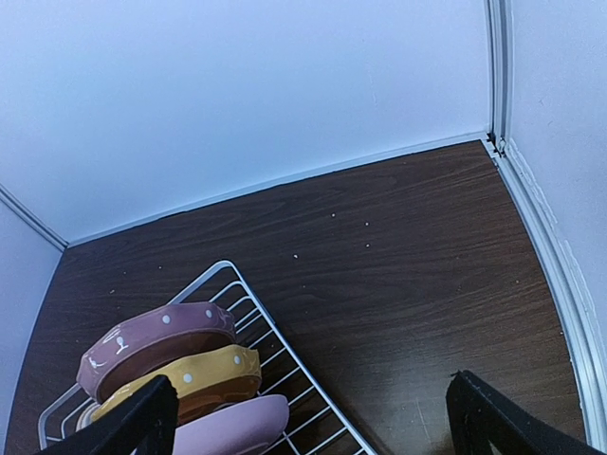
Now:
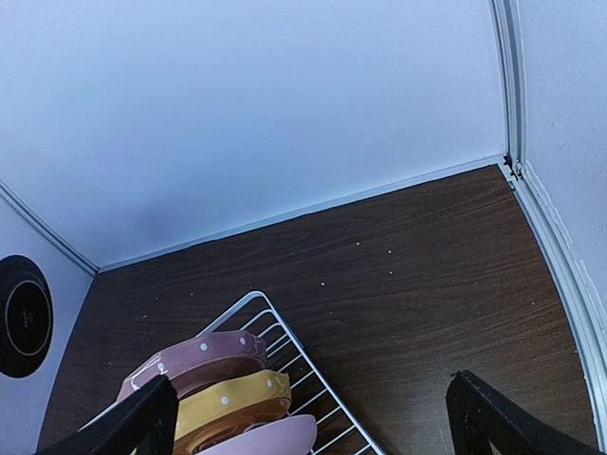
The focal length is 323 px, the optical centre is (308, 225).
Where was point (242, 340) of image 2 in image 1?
[208, 313]
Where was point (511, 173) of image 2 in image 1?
[494, 150]
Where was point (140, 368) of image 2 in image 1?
[99, 342]
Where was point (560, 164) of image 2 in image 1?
[546, 142]
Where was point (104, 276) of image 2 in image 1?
[73, 251]
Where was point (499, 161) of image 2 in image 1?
[482, 137]
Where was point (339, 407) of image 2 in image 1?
[312, 386]
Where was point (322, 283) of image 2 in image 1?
[295, 256]
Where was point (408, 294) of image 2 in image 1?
[386, 268]
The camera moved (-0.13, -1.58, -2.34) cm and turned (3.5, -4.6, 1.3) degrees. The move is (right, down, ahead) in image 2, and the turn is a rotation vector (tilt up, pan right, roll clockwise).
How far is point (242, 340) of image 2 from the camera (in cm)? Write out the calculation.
In image 1: (208, 313)
Lens distortion: too large to triangulate
Depth by eye ~ 31.9 cm
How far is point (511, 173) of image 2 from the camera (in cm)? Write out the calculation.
In image 1: (494, 150)
Lens distortion: too large to triangulate
Depth by eye ~ 47.9 cm
